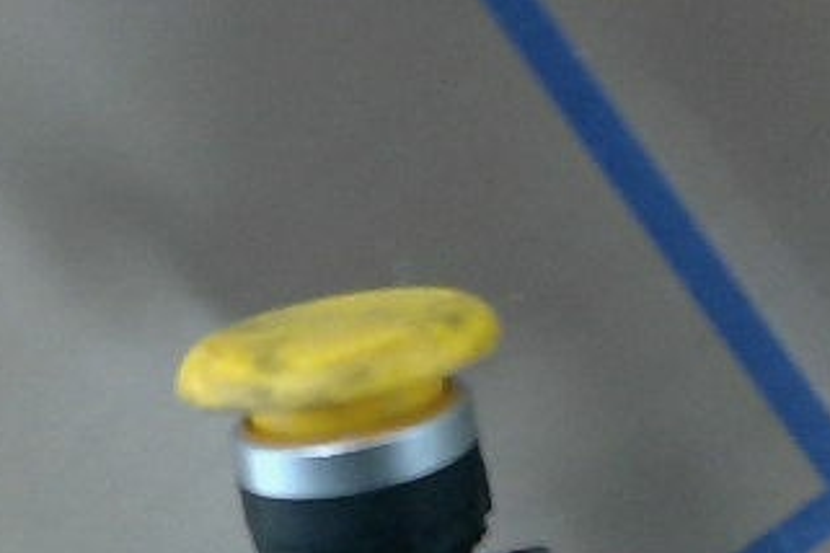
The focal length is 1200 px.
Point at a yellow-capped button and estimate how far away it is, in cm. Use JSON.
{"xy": [355, 363], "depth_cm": 14.2}
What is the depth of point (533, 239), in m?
0.258
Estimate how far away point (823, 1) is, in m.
0.251
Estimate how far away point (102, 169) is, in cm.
25.7
